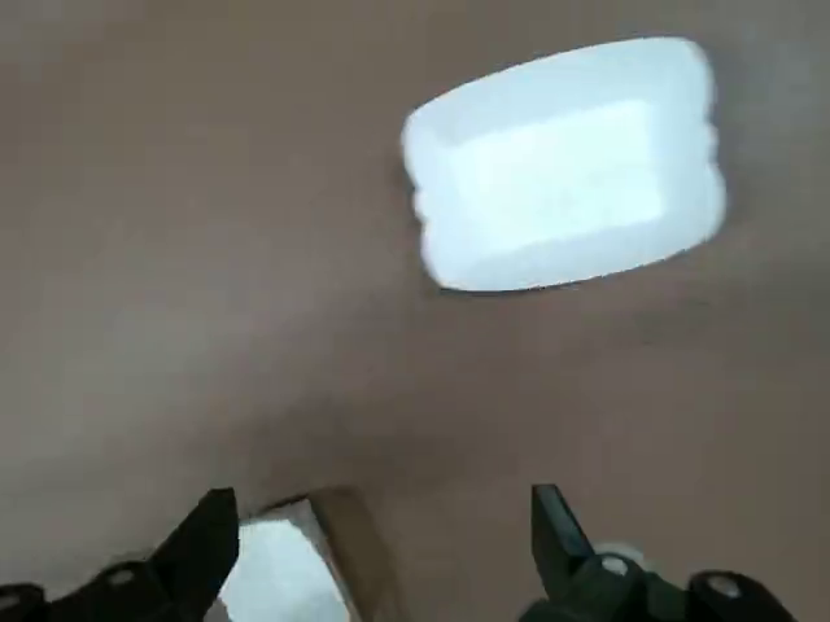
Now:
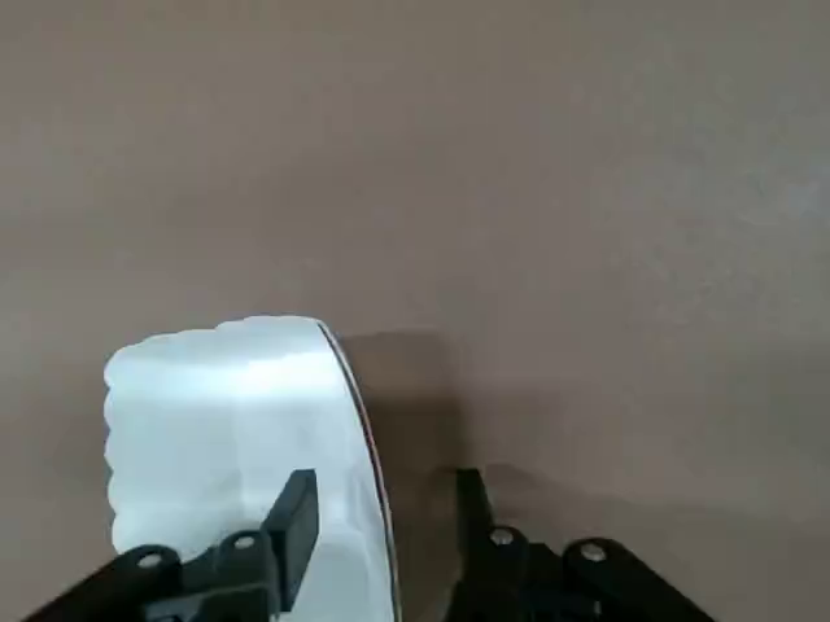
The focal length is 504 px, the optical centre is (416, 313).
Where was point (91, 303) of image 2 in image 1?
[173, 490]
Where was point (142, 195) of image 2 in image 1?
[182, 431]
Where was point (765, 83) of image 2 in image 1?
[470, 351]
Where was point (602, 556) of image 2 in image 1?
on the gripper
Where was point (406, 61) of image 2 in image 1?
[302, 350]
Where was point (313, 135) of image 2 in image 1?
[265, 392]
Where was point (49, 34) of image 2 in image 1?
[99, 347]
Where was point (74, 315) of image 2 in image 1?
[166, 497]
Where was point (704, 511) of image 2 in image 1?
[484, 542]
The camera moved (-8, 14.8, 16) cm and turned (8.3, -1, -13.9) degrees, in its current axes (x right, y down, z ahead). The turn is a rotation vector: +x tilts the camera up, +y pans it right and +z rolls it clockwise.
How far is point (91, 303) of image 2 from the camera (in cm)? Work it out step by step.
Same point in image 1: (173, 490)
Lens distortion: small
Without the rotation = (173, 490) rotated by (-8.3, 1, 13.9) degrees = (125, 507)
Shift in y = 507 - 303 = 204 px
Pixels from centre = 507 - 313 = 194 px
Depth = (focal length × move down - pixels from centre × move ahead) / shift = (504 × 14.8 - 194 × 16) / 204 = (7459.2 - 3104) / 204 = 4355.2 / 204 = 21.3 cm
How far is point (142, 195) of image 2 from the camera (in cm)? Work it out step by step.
Same point in image 1: (182, 431)
Lens distortion: small
Without the rotation = (182, 431) rotated by (-8.3, 1, 13.9) degrees = (153, 447)
Shift in y = 447 - 195 = 252 px
Pixels from centre = 447 - 313 = 134 px
Depth = (focal length × move down - pixels from centre × move ahead) / shift = (504 × 14.8 - 134 × 16) / 252 = (7459.2 - 2144) / 252 = 5315.2 / 252 = 21.1 cm
